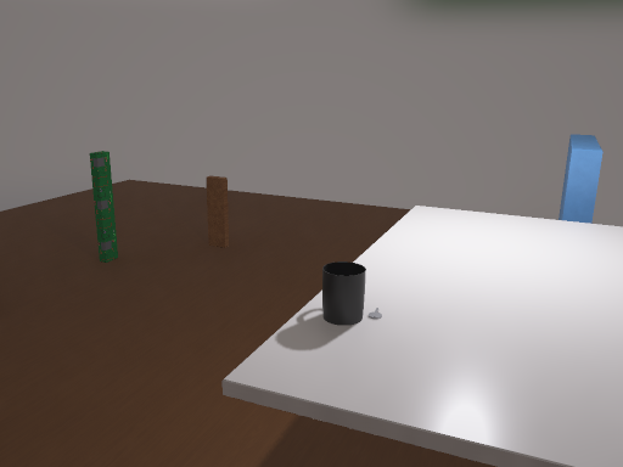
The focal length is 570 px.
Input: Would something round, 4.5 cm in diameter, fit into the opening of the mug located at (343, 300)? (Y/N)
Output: Y
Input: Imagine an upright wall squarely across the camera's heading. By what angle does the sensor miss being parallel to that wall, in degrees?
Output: About 16°
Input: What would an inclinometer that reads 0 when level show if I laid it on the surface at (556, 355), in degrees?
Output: About 0°
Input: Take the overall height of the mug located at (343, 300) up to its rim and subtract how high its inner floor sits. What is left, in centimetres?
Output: About 10.2 cm
